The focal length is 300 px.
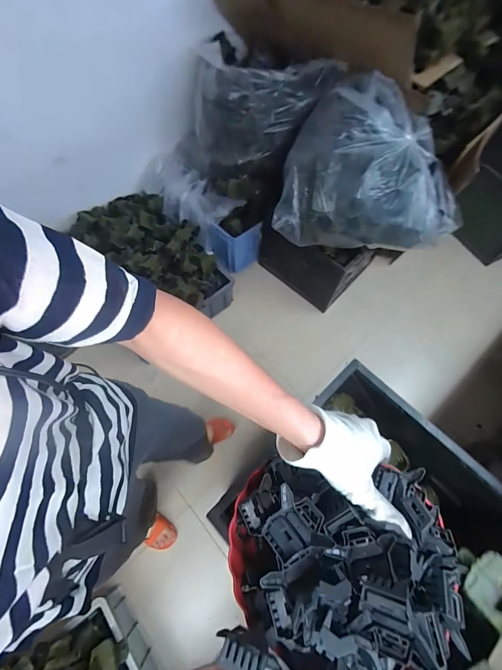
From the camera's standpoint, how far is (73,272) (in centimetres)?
21.9

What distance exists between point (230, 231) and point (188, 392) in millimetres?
706

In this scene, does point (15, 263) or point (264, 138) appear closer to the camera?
point (15, 263)

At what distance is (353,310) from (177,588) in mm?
1544

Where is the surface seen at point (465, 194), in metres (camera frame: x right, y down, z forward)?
(1.075, -0.705, 1.528)

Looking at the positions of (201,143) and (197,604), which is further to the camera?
(201,143)

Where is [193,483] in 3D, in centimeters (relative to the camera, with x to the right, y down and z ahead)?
(-21.5, 55.5, 113.8)

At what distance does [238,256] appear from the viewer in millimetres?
1451

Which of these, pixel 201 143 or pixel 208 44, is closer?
pixel 208 44

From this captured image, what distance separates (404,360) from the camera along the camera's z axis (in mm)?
1796

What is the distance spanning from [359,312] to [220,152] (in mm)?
1141

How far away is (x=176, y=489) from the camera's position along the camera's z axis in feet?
3.74

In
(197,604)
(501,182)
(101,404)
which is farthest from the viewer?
(501,182)

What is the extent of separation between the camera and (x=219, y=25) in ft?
3.60

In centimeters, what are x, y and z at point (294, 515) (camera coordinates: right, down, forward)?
(4.5, 18.7, 31.6)

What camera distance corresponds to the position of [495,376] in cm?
132.4

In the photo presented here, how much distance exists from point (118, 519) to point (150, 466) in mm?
900

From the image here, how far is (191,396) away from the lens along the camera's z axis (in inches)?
47.68

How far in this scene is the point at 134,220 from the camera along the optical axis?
1.33m

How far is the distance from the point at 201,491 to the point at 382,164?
4.161 feet

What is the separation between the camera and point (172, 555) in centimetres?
103.7

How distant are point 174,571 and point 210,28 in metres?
1.91

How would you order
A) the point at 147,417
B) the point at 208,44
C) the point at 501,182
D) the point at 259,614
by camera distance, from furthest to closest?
the point at 501,182, the point at 208,44, the point at 147,417, the point at 259,614
